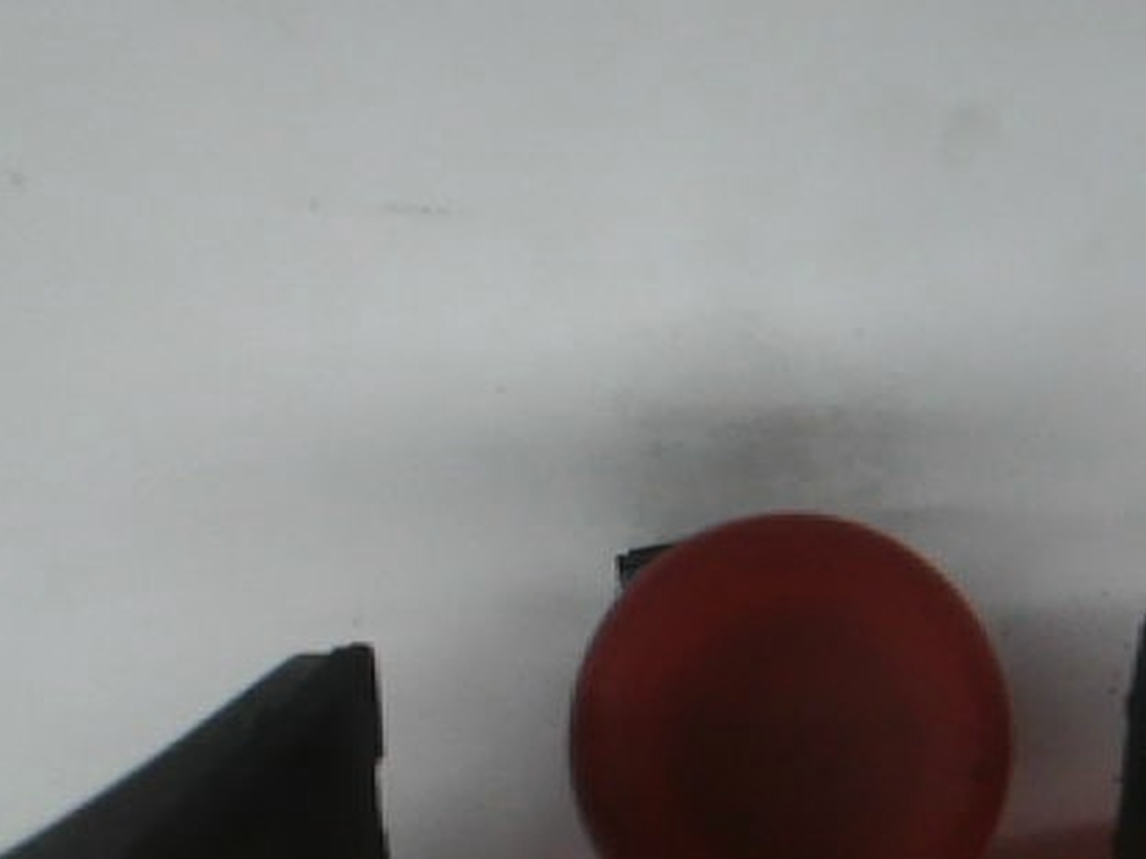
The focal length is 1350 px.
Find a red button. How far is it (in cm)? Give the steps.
Location: (794, 736)
Edge pixels: (571, 735), (1009, 735)
Apparent size = 1009 - 571 = 438 px
Real size ≈ 3.9 cm
Distance from the camera = focal length * real size / apparent size = 1350 * 3.9 / 438 = 12.0 cm
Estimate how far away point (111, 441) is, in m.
0.189
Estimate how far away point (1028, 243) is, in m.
0.204
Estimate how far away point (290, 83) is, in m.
0.197
